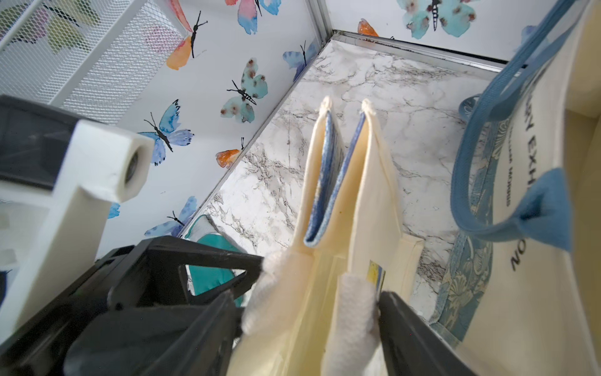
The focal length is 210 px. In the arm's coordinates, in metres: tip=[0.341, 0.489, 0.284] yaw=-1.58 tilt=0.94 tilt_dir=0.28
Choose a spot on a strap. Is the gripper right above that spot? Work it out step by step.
Strap: pixel (543, 208)
Going straight down, the gripper lands at: (367, 294)
Offset right in the image ~ 0.115 m
Offset up in the image ~ 0.042 m
Image right, in the arm's axes = (cos(yaw), sin(yaw)) = (cos(-1.58), sin(-1.58)) = (-0.009, -1.000)
Image up, in the arm's axes = (-sin(yaw), cos(yaw)) = (1.000, -0.009)
Move = offset right * image right + offset up * image up = 0.115 * (-0.009, -1.000) + 0.042 * (1.000, -0.009) = (0.041, -0.115) m
Goal = tip + move = (0.341, 0.489) + (0.041, -0.115) = (0.382, 0.374) m
Length of the move = sqrt(0.041**2 + (-0.115)**2) = 0.122 m
Lined up (within 0.02 m)? 0.122 >= 0.02, so no
